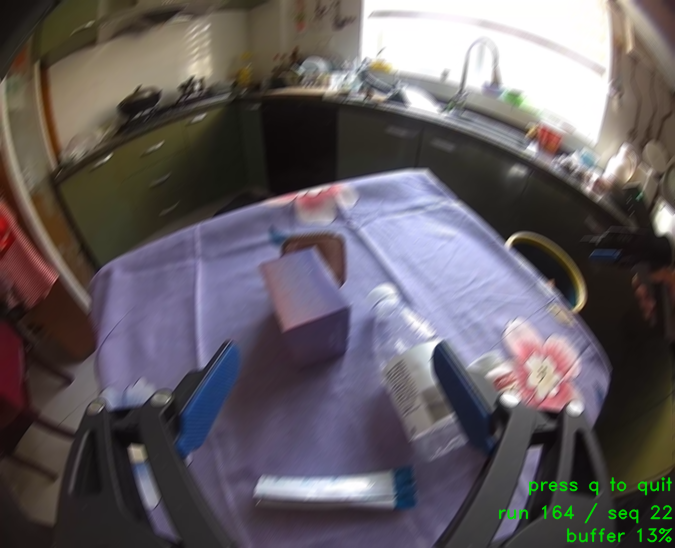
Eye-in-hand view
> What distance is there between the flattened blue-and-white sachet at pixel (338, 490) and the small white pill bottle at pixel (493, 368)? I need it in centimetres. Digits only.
16.7
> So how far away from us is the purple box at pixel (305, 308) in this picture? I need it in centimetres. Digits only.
19.3
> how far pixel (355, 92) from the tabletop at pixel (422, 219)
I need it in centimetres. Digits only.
102.7
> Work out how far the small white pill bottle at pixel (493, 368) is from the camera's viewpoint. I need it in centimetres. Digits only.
19.2
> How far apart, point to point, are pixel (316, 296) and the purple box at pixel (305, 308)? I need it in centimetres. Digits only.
1.4
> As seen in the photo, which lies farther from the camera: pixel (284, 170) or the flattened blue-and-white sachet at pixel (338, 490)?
pixel (284, 170)
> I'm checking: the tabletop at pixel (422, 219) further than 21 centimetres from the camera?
Yep.
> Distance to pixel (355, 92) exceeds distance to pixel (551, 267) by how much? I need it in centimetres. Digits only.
57.1
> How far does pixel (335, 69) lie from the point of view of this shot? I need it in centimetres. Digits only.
128.2
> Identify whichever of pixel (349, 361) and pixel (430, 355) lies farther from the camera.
pixel (349, 361)
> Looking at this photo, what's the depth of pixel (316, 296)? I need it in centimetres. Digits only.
20.1
